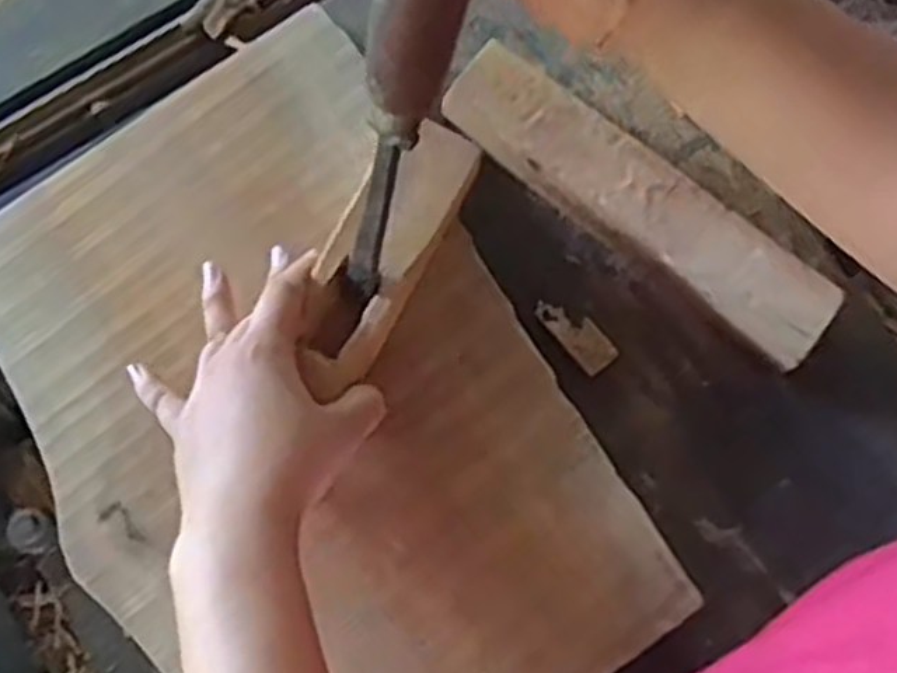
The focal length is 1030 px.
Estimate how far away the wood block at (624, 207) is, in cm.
51.7
